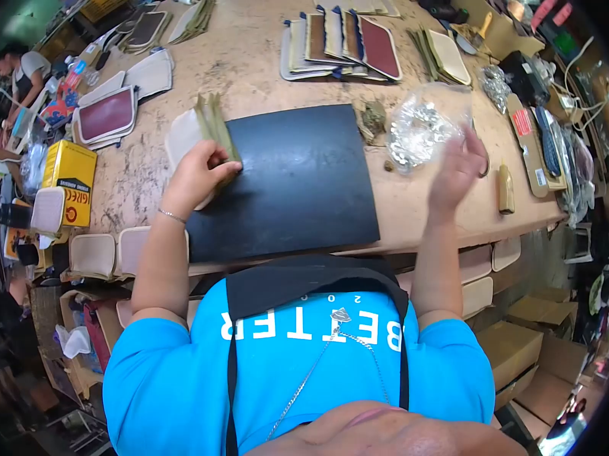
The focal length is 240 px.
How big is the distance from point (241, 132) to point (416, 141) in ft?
1.264

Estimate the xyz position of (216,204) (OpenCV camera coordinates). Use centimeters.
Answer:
(-17.2, -4.6, 43.8)

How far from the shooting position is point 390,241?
45.0 centimetres

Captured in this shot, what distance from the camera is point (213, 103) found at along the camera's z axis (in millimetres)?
449

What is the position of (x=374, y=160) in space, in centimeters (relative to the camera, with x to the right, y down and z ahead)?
(14.9, -14.1, 46.5)

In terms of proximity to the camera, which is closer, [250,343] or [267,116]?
[250,343]

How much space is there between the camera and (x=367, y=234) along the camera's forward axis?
1.438 ft

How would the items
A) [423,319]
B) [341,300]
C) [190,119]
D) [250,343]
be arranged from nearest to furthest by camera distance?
[250,343] → [341,300] → [423,319] → [190,119]

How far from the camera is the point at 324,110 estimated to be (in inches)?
17.61

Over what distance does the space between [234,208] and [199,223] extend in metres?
0.078

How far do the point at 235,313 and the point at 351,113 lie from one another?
43.6cm

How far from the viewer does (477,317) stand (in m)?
1.138

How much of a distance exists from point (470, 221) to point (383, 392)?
473 millimetres

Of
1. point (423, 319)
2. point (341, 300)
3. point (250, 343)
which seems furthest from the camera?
point (423, 319)

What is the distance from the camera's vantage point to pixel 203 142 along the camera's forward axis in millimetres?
330

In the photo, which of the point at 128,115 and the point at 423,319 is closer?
the point at 423,319

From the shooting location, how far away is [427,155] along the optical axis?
0.400 m

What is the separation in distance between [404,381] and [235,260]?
363mm

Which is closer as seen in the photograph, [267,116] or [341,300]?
[341,300]

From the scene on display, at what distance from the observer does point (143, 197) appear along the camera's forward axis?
0.462 metres

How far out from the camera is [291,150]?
444 millimetres

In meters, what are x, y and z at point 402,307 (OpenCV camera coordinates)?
(0.124, 0.099, 0.264)

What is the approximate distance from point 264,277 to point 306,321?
0.083 meters
